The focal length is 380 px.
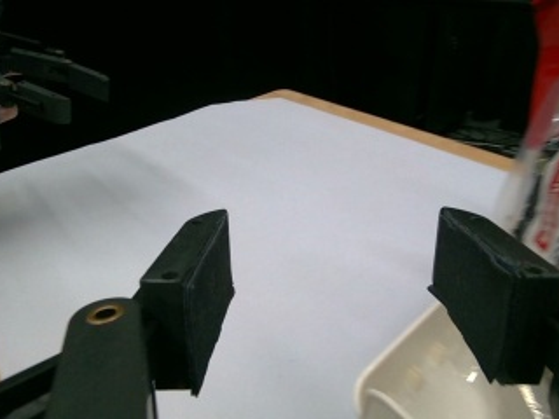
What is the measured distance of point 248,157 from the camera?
0.514 meters

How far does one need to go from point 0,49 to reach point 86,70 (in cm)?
6.9

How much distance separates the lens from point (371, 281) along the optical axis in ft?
1.038

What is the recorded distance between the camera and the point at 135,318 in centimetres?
6.4

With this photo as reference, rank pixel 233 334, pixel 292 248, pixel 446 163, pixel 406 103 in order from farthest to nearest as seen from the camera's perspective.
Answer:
pixel 406 103 > pixel 446 163 > pixel 292 248 > pixel 233 334

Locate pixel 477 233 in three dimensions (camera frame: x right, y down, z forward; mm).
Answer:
(44, 5, 81)

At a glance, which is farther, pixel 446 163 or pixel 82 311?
pixel 446 163

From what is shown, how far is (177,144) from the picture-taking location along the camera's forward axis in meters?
0.565

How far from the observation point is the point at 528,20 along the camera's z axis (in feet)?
5.485

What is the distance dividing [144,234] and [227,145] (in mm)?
205

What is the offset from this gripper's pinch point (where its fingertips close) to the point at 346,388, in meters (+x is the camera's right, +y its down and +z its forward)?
(0.028, 0.110, 0.132)

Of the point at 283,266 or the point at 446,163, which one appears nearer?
the point at 283,266

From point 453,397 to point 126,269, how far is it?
11.19 inches

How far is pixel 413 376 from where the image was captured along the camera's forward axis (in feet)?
0.757

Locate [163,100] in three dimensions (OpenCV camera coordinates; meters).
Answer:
(-0.377, -0.357, 1.260)

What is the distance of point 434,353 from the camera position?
0.795 ft

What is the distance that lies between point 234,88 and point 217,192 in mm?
1094

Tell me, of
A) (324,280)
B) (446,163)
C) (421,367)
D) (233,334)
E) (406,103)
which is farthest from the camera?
(406,103)

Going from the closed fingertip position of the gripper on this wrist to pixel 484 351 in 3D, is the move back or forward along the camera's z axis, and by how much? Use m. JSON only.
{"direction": "back", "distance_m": 0.037}

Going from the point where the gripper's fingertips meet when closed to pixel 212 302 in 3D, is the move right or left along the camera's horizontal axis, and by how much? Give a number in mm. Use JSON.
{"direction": "left", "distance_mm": 30}

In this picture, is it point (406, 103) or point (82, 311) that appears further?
point (406, 103)

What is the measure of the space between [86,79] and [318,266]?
11.24 inches

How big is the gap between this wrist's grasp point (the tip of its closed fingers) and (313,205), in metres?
0.304

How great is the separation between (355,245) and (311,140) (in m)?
0.235

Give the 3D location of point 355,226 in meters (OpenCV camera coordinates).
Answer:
(0.077, 0.017, 0.379)

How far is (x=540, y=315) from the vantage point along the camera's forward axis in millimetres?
66

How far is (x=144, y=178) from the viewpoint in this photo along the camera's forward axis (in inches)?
19.26
